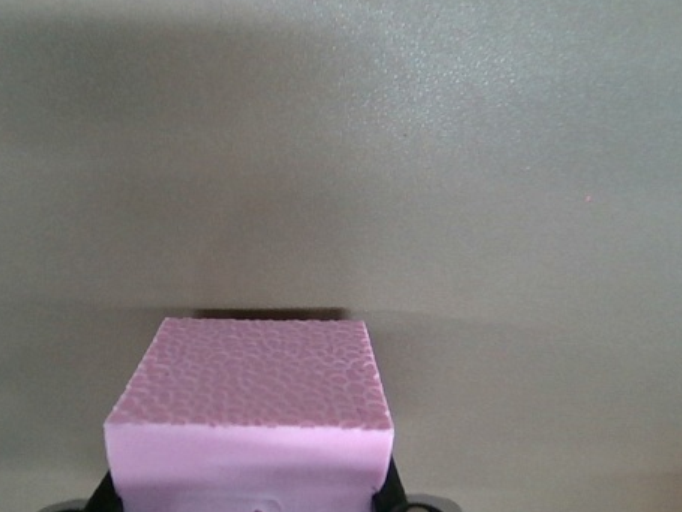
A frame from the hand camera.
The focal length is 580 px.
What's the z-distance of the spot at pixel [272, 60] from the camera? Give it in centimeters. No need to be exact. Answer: 16 centimeters.
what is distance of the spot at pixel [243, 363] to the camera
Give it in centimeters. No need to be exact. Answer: 14 centimeters.
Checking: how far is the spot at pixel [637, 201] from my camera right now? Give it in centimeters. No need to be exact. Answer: 19 centimeters.
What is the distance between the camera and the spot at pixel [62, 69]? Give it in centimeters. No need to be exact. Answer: 15 centimeters.
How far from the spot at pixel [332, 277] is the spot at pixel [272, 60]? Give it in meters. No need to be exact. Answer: 0.07 meters.
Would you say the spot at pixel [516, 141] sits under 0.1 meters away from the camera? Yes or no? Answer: No.
